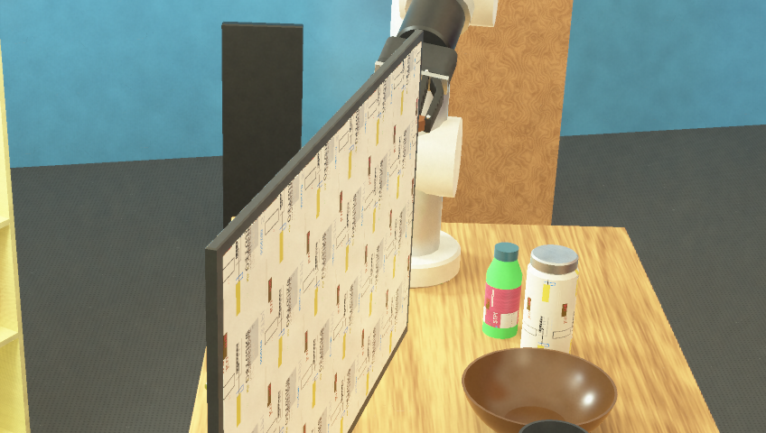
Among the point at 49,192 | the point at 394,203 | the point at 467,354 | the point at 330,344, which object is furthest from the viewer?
the point at 49,192

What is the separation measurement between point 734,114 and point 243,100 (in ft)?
7.567

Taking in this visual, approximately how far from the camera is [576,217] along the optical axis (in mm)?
4402

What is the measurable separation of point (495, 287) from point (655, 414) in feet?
0.828

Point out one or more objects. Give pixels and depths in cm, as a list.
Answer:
- bottle (502, 292): 164.7 cm

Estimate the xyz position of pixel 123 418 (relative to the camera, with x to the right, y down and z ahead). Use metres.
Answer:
(-0.616, 0.479, 3.188)

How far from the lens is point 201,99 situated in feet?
15.383

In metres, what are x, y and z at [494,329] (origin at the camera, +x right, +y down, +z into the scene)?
(0.139, 0.141, 1.670)

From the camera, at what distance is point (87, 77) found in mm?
4550

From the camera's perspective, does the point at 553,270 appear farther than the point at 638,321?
No

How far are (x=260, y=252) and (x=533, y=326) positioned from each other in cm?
71.2

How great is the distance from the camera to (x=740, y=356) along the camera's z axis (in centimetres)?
358.3

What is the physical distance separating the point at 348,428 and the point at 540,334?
396mm

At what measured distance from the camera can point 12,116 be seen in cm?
453.7

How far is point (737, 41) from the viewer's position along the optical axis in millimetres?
5160

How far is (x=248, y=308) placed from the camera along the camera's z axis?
36.00 inches

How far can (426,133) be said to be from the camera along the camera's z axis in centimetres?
173.6

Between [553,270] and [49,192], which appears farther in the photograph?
[49,192]
